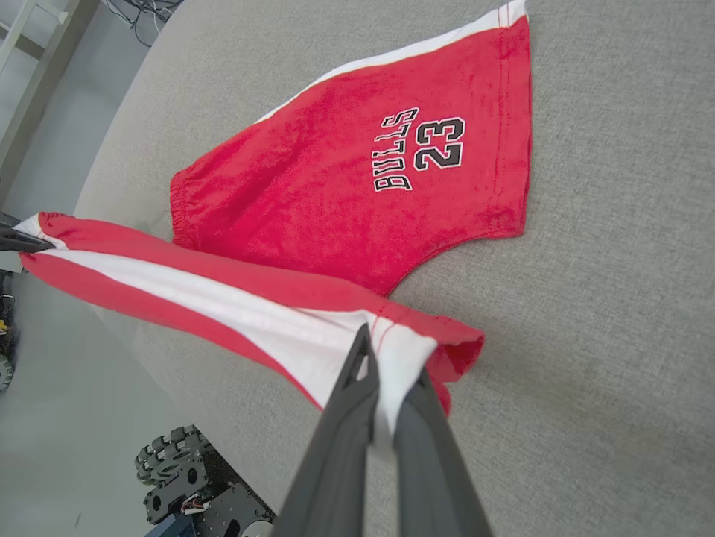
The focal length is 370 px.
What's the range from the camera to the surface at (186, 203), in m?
0.33 m
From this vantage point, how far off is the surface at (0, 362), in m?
1.22 m
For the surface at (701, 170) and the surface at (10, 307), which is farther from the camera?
The surface at (10, 307)
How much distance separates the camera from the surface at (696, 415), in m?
0.14 m
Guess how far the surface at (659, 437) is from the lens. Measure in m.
0.14 m
